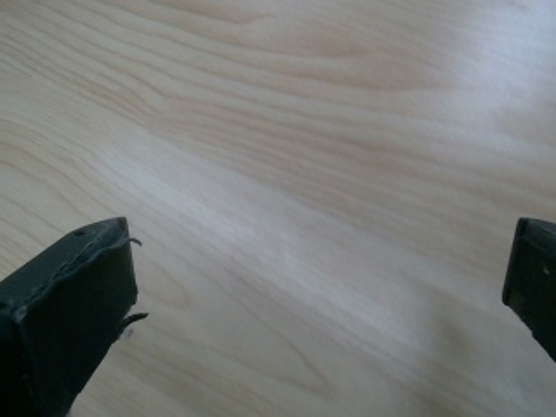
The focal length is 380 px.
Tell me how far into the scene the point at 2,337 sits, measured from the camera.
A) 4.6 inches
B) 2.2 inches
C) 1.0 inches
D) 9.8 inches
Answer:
B)
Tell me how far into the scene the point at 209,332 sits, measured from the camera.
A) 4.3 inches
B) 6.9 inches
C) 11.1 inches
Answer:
A)
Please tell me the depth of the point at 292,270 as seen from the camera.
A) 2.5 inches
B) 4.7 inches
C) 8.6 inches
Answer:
B)
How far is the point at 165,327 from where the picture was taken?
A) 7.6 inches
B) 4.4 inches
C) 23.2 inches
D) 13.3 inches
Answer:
B)
